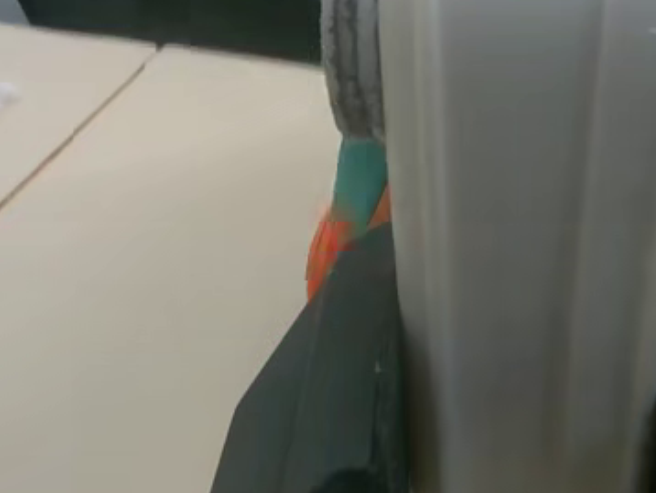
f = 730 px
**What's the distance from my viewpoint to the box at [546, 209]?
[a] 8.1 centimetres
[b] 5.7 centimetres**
[b]

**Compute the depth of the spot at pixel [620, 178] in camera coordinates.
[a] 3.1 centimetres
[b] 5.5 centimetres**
[b]

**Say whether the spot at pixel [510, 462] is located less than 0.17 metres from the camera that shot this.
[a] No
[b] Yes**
[b]

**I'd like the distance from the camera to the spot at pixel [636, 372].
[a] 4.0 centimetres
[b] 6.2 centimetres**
[b]

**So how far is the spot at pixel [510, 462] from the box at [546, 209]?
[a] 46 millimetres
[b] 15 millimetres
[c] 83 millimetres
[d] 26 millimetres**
[d]

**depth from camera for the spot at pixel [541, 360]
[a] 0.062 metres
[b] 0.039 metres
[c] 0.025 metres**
[a]

